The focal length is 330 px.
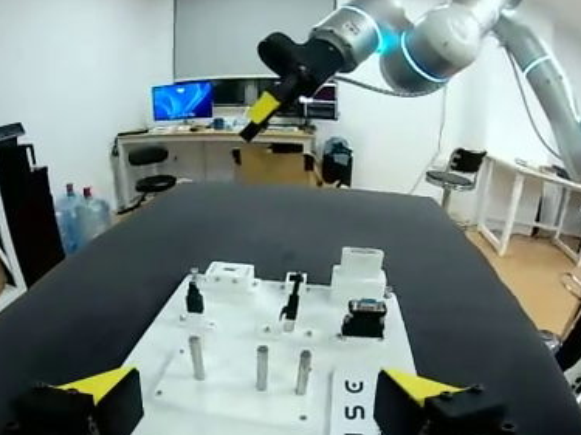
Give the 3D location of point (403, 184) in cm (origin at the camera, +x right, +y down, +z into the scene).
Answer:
(114.6, -34.5, 316.8)

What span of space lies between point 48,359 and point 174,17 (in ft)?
12.398

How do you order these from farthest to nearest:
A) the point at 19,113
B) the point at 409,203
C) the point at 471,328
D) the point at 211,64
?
the point at 211,64 > the point at 19,113 > the point at 409,203 > the point at 471,328

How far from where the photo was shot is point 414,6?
2524mm

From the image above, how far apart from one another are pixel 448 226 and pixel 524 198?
3029 mm

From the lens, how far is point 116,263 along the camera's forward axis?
42.4 cm

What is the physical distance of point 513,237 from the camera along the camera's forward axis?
2889mm

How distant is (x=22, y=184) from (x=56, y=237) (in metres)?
0.390

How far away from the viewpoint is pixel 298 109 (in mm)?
2941

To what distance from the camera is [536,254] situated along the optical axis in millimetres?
2516

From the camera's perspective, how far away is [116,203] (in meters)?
2.612

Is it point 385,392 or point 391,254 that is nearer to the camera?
point 385,392

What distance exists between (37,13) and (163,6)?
5.405ft

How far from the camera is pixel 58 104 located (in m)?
1.809

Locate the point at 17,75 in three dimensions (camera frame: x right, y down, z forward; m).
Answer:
(-1.686, -0.994, 1.397)

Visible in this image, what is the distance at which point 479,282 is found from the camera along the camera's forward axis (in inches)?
16.57

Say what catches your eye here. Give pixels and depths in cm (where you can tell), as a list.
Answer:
- plugs (290,301)
- socket (363,321): 27.7 cm

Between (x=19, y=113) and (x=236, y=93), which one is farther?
(x=236, y=93)
